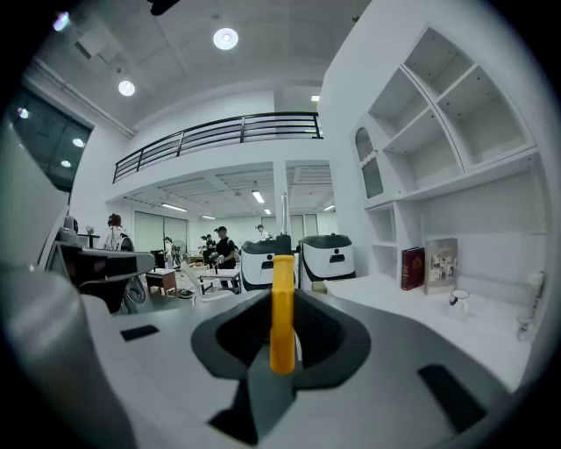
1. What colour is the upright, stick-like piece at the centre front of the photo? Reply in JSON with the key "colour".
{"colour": "yellow-orange"}
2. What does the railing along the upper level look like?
It is made of dark horizontal bars running along the edge of the balcony.
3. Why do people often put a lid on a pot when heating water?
A lid keeps heat and steam in, so the water boils sooner.
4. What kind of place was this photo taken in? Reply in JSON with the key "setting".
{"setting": "a bright indoor workspace with a high ceiling and an upper level"}
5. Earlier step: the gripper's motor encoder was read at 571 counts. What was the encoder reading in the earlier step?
571 counts
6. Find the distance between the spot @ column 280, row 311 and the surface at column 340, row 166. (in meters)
2.08
